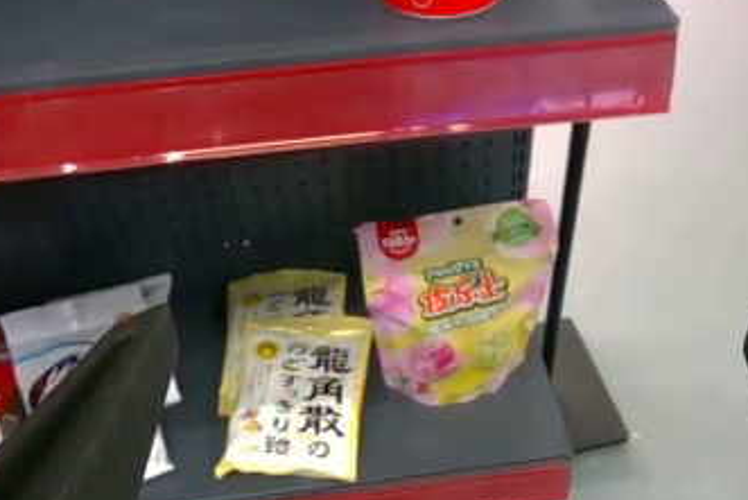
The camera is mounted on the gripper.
Q: need width of the yellow packet at (294, 433)
Use mm. No need to be exact. Say it as you would aloud.
A: One hundred nineteen millimetres
Q: Depth reading at the yellow packet at (294, 433)? Use mm. No need to be exact. Say it as you would aloud.
A: Seven hundred six millimetres
